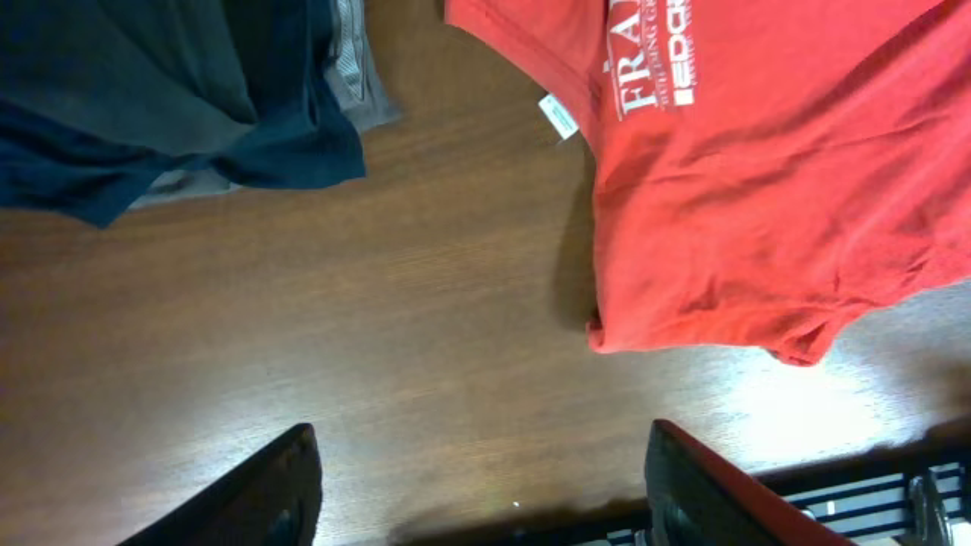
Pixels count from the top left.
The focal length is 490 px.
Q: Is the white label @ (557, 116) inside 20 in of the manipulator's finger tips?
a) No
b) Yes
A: b
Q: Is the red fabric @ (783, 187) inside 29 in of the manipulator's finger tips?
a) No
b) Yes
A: b
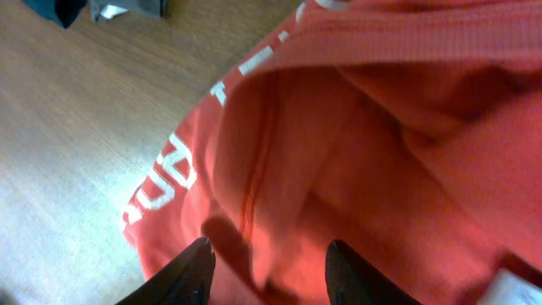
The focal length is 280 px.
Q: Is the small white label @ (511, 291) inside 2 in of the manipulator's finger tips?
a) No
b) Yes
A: a
